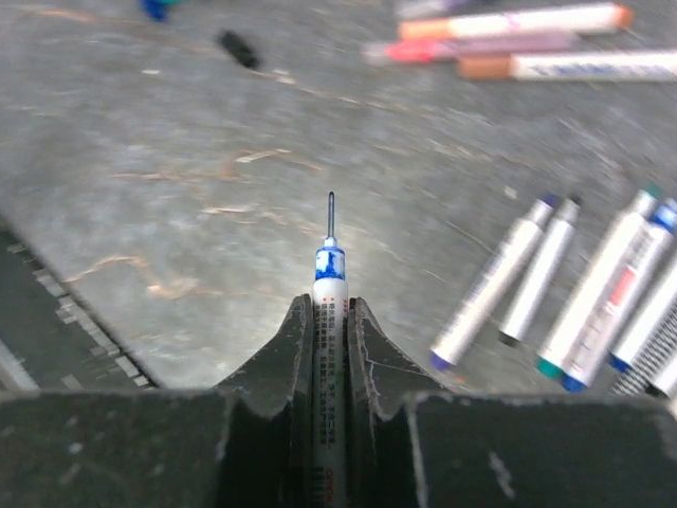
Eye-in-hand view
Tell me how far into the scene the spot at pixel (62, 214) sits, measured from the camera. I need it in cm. 34.0
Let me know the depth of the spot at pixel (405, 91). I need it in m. 0.280
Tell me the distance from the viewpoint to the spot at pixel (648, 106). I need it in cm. 24.2
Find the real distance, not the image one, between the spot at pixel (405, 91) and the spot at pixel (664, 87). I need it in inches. 5.5
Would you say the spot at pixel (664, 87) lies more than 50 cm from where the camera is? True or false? False
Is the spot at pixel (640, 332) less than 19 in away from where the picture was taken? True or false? True
